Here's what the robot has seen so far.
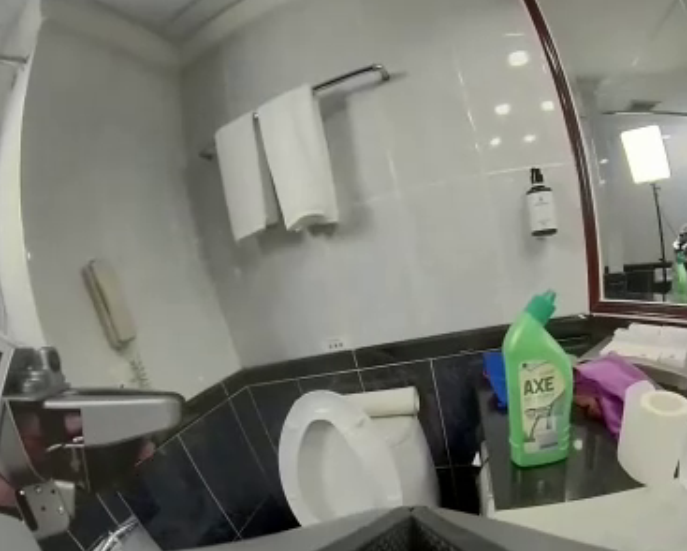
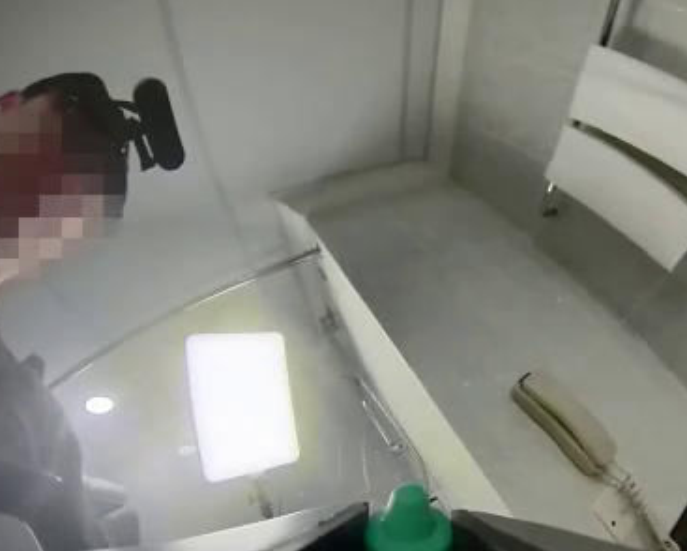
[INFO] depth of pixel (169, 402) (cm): 117.2
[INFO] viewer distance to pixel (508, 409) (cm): 40.9
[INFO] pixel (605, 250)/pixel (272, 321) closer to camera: pixel (605, 250)
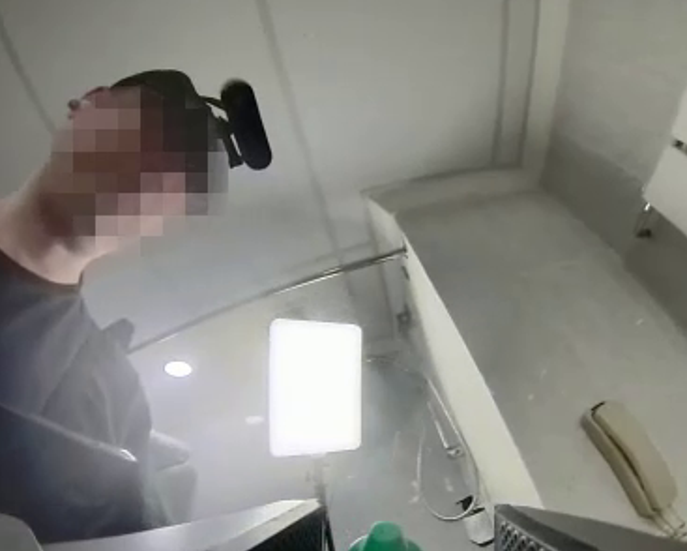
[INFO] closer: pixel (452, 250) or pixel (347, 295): pixel (452, 250)
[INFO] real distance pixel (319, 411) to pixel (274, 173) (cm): 72.8
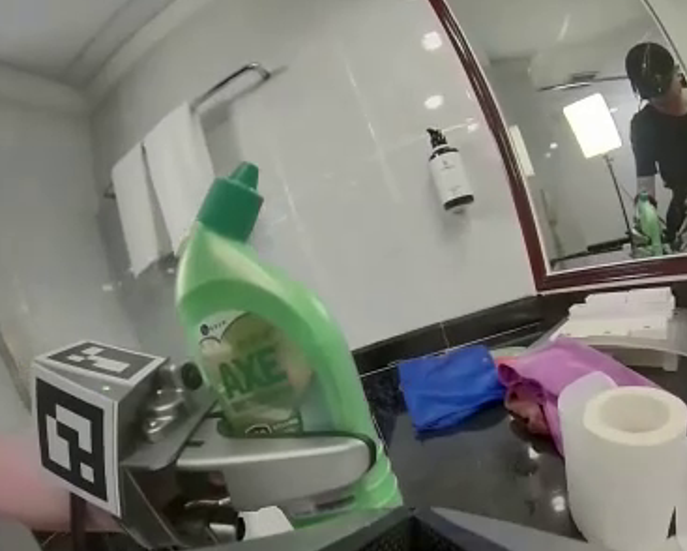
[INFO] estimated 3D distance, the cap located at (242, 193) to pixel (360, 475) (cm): 16.0
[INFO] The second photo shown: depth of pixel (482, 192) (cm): 92.9
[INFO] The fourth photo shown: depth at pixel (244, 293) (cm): 14.5
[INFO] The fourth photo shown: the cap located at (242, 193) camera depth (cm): 15.8
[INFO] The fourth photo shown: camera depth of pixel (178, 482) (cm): 10.8
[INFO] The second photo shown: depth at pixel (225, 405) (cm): 73.2
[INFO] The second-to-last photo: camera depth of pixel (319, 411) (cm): 78.5
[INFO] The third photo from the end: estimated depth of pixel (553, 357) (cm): 46.8
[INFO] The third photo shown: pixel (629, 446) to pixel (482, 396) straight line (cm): 29.3
